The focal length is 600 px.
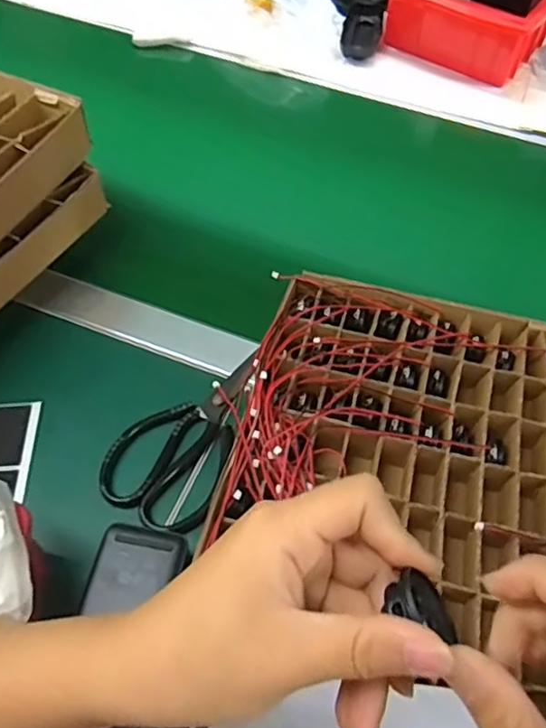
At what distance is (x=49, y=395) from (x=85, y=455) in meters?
0.063

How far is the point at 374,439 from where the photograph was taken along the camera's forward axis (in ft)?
1.426

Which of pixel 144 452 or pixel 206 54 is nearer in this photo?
pixel 144 452

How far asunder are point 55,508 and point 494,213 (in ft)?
2.702

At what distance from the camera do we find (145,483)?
0.453 metres

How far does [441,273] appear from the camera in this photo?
1047 mm

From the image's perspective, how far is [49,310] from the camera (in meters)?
0.536

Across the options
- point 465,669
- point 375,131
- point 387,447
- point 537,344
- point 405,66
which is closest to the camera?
point 465,669

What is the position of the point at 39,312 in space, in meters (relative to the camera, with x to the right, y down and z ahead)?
(-0.200, -0.046, 0.528)

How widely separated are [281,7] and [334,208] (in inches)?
13.13

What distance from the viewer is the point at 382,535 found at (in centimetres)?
21.3

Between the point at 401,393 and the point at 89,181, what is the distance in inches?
12.27

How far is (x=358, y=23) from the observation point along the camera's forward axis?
0.819 meters

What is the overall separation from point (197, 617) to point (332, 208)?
3.008 ft

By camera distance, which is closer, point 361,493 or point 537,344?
point 361,493

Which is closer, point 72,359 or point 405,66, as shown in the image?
point 72,359

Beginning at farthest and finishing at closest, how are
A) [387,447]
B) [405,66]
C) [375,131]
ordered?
1. [375,131]
2. [405,66]
3. [387,447]

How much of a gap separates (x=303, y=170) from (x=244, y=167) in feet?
0.331

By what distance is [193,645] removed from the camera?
204 mm

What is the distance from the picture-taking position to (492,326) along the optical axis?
19.25 inches

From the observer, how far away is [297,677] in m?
0.195

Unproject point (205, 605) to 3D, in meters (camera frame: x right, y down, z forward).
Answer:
(-0.022, 0.080, 0.209)

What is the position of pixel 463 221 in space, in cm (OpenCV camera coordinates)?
(32.7, -24.5, 100.0)
